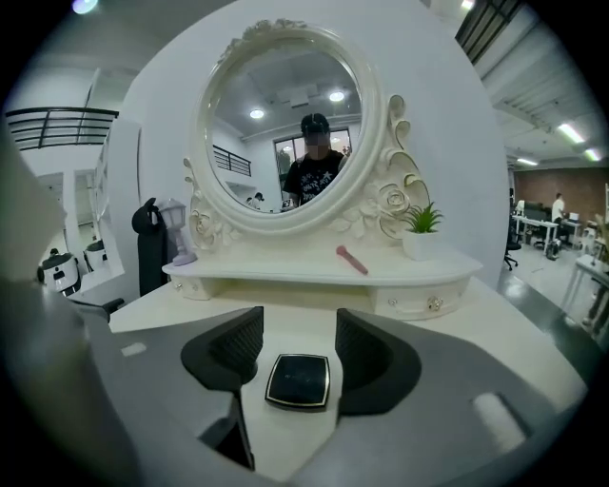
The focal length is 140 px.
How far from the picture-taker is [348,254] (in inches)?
9.86

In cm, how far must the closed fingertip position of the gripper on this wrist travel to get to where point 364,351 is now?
6.1

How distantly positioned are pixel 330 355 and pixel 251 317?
0.517ft

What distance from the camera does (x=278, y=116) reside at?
3037 mm

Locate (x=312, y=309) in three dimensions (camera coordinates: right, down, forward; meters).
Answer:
(0.019, 0.136, 0.263)

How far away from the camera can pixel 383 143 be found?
0.23 m

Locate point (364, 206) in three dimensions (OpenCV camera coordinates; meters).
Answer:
(0.126, -0.066, 0.273)

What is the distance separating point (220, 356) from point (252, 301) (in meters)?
0.29

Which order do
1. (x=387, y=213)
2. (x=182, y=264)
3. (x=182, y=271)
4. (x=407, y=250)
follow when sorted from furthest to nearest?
(x=182, y=264)
(x=182, y=271)
(x=387, y=213)
(x=407, y=250)

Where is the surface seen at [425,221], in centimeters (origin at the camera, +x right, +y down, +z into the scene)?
(19.6, -3.0, 18.6)

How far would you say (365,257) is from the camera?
0.25 metres

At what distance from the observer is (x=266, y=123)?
3123mm

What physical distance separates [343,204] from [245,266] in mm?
237

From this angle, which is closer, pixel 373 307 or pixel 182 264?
pixel 373 307

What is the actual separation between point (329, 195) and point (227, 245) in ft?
1.02

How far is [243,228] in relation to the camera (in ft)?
1.14

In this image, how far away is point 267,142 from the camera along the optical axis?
3.46 metres

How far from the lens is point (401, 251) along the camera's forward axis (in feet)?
0.81

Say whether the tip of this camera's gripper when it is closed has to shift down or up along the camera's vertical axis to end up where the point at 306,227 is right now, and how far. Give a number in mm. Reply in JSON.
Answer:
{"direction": "up", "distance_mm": 79}

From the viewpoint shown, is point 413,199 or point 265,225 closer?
point 413,199

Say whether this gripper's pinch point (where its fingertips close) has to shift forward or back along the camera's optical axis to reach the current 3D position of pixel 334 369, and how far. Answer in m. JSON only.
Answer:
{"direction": "forward", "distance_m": 0.035}

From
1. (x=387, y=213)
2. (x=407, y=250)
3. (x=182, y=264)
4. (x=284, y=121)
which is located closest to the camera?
(x=407, y=250)

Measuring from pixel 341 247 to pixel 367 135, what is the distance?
23.3 cm

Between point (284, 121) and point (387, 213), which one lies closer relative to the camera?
point (387, 213)

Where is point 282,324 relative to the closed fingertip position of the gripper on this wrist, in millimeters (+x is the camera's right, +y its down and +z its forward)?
(-29, 98, 125)

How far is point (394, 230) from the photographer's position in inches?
10.26

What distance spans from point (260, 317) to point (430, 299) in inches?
9.35
